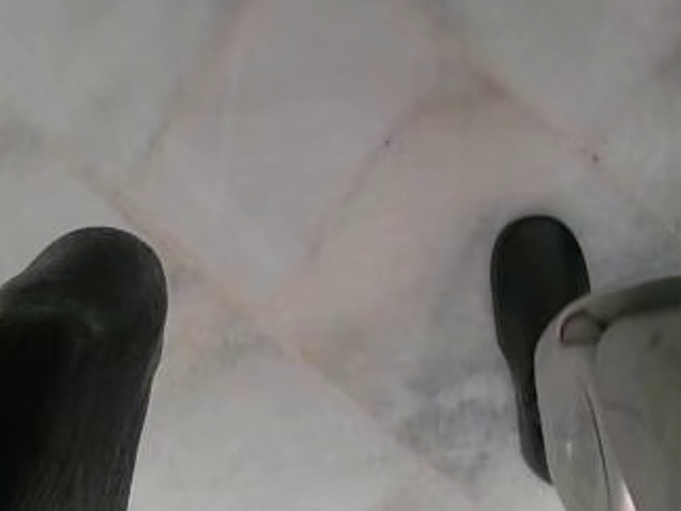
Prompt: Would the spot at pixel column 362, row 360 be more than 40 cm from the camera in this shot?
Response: yes

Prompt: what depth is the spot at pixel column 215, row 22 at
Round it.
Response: 61 cm

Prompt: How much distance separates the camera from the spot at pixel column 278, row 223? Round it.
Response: 62 cm

